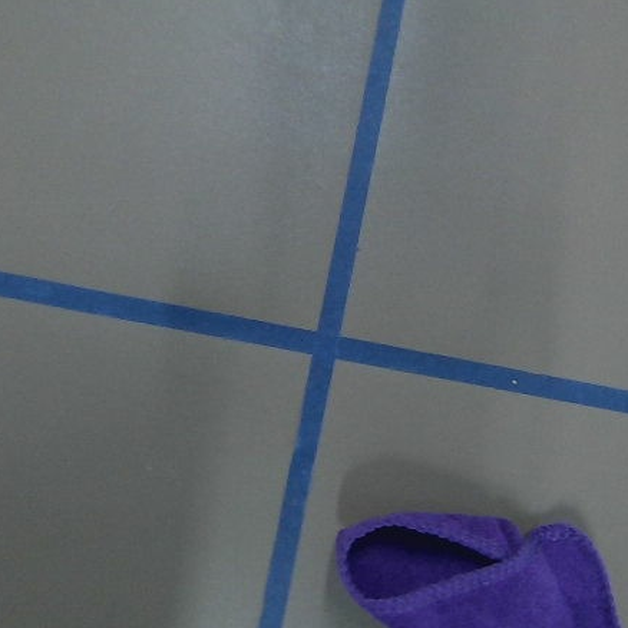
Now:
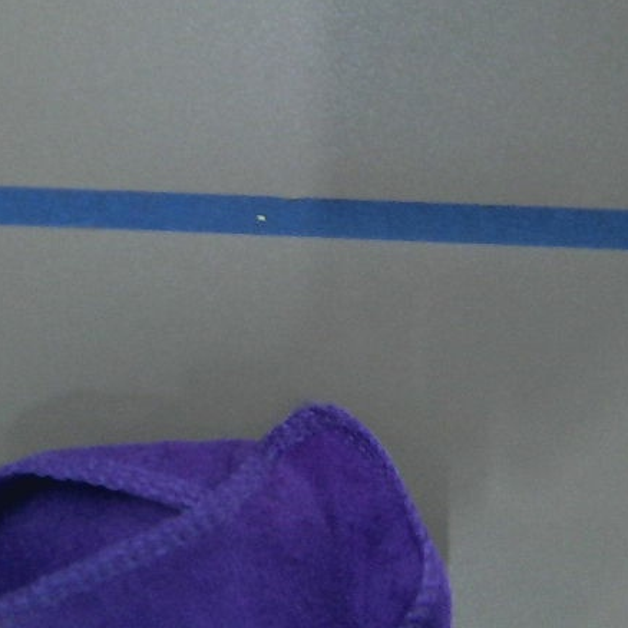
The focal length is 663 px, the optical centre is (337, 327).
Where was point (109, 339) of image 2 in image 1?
[413, 441]
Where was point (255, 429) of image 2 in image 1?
[493, 509]
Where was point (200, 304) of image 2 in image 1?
[471, 428]
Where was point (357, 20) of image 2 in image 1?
[581, 280]
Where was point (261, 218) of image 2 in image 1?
[514, 382]
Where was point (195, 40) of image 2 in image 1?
[491, 276]
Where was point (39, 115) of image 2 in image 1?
[394, 303]
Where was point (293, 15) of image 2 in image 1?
[546, 271]
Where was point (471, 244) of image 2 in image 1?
out of view
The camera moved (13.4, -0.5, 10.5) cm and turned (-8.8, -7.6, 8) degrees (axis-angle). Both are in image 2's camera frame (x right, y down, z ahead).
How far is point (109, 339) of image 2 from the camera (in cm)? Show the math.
Match in image 1: (413, 441)
Lens distortion: small
Without the rotation = (413, 441) rotated by (8.8, 7.6, -8) degrees = (511, 322)
Disparity in x = 511 − 109 = 402 px
Pixels from centre = 511 − 337 = 174 px
Depth = (focal length × move right − pixels from centre × move ahead) / disparity = (663 × 13.4 − 174 × 10.5) / 402 = (8884.2 − 1827) / 402 = 7057.2 / 402 = 17.6 cm
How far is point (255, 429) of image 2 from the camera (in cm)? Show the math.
Match in image 1: (493, 509)
Lens distortion: small
Without the rotation = (493, 509) rotated by (8.8, 7.6, -8) degrees = (601, 379)
Disparity in x = 601 − 255 = 346 px
Pixels from centre = 601 − 337 = 264 px
Depth = (focal length × move right − pixels from centre × move ahead) / disparity = (663 × 13.4 − 264 × 10.5) / 346 = (8884.2 − 2772) / 346 = 6112.2 / 346 = 17.7 cm
